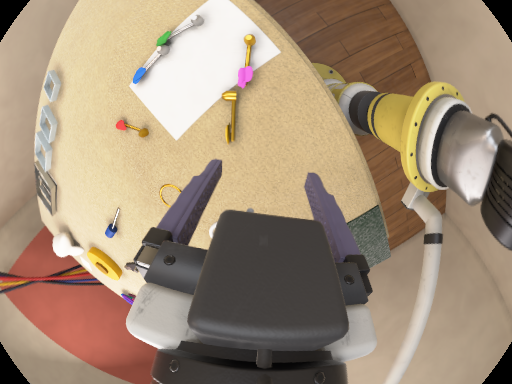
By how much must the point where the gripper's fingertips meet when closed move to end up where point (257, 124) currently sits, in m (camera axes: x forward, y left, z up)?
(0.150, 0.005, 0.108)

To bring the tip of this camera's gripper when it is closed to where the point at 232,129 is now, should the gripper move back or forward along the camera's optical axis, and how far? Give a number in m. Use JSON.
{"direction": "forward", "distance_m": 0.148}

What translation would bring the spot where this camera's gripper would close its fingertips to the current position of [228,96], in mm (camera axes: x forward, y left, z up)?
(110, 56, 148)

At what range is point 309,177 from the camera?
156 millimetres

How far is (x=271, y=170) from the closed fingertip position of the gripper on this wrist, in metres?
0.202

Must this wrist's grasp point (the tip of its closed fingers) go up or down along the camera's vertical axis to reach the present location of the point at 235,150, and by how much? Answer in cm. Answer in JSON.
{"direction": "up", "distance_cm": 6.5}

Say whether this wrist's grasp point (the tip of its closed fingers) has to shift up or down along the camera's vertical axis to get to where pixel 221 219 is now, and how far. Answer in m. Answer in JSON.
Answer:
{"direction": "down", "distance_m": 0.025}

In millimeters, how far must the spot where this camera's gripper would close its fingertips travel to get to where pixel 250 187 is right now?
224

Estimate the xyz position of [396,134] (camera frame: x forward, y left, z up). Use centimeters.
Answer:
(21.9, -23.1, 9.4)

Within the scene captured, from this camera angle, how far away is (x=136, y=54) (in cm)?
23.6

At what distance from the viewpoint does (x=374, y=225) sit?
423 mm

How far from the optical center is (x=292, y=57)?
24.5 centimetres

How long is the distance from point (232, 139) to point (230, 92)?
89mm

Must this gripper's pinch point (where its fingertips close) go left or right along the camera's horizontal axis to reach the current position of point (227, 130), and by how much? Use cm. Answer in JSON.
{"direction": "left", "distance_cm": 6.0}

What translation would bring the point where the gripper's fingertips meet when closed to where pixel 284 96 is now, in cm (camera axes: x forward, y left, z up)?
(11.8, -4.3, 15.3)

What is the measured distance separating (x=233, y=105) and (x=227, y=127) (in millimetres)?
42

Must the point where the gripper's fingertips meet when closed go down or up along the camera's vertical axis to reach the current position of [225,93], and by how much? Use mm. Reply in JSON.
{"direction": "up", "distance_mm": 154}

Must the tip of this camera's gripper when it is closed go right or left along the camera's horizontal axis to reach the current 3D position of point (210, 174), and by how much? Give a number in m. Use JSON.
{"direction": "left", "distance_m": 0.043}

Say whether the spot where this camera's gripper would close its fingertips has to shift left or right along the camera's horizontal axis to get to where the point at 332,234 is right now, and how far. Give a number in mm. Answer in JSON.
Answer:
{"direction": "right", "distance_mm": 36}
